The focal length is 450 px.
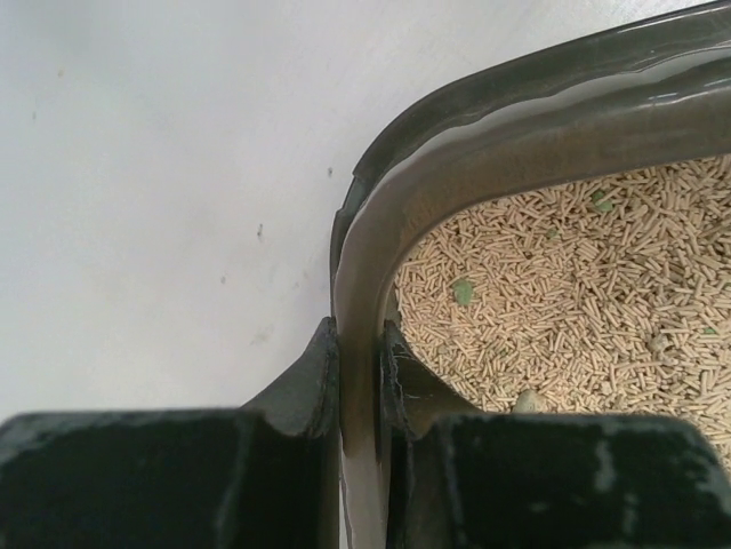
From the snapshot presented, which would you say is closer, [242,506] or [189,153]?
[242,506]

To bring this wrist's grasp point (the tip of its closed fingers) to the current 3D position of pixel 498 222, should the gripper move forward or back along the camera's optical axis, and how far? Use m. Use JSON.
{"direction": "forward", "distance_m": 0.024}

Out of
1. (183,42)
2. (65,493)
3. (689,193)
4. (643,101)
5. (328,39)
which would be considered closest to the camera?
(65,493)

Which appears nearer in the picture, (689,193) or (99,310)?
(689,193)

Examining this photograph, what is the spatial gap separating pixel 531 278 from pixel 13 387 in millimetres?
391

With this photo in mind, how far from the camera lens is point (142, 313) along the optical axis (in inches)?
11.10

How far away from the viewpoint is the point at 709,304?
0.16 m

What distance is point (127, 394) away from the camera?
0.30m

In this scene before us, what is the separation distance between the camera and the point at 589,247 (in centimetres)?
16.6

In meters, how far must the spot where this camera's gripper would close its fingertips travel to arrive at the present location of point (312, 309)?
0.09

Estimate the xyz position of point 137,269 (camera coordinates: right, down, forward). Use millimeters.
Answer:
(-144, -4, 276)

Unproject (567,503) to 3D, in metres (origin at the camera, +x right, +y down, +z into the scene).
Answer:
(0.014, 0.016, 0.030)

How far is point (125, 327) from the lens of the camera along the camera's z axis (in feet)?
0.95

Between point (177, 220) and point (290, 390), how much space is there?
0.664 ft

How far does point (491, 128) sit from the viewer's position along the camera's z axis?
0.09 meters

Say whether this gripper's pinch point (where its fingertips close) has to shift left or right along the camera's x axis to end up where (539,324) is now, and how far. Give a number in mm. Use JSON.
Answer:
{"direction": "right", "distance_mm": 70}

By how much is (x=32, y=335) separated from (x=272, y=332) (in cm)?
20.7

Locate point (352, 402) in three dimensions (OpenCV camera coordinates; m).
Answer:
(-0.004, 0.034, 0.119)

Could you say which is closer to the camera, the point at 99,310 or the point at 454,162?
the point at 454,162

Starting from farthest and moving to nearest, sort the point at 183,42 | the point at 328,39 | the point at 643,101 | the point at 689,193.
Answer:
the point at 183,42
the point at 328,39
the point at 689,193
the point at 643,101

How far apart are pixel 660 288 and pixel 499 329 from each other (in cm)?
6.0

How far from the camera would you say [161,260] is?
0.878 feet

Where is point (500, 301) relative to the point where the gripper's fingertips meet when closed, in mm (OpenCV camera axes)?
(56, -8, 30)

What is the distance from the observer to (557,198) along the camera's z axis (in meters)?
0.16

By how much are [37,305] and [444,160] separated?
339 mm

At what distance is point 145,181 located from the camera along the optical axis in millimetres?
260
